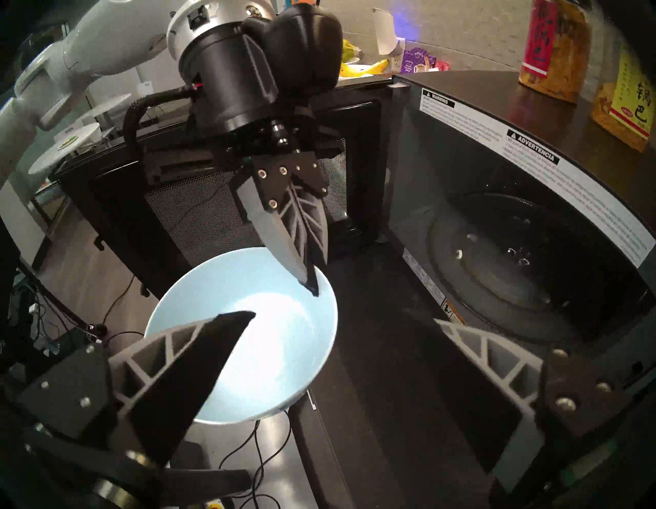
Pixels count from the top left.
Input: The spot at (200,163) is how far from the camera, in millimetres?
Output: 134 millimetres
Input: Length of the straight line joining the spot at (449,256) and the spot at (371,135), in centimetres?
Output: 23.9 centimetres
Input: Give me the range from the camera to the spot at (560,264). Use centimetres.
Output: 37.7 centimetres
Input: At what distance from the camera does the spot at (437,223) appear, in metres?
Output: 0.467 metres
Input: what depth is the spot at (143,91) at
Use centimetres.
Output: 316.0 centimetres
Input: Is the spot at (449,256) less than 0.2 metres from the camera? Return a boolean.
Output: false
